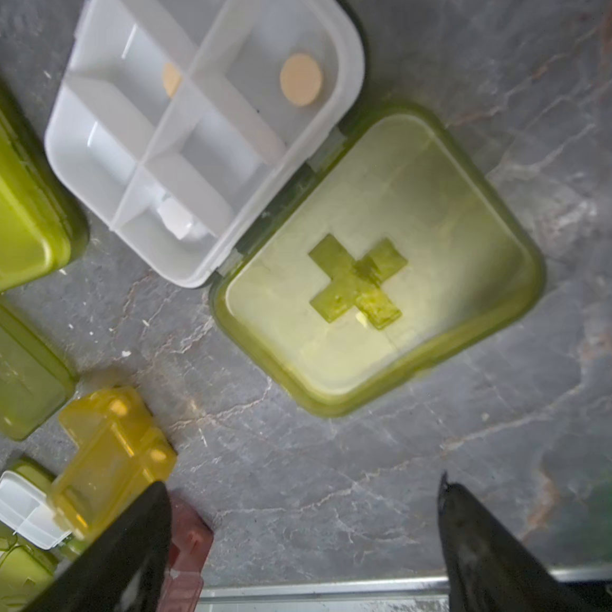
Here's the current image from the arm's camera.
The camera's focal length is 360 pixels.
From the image, the width of the cross-marked green lid at (x=398, y=267) is estimated at 7.3 cm.
From one end to the other, the cross-marked green lid at (x=398, y=267) is roughly 10.8 cm.
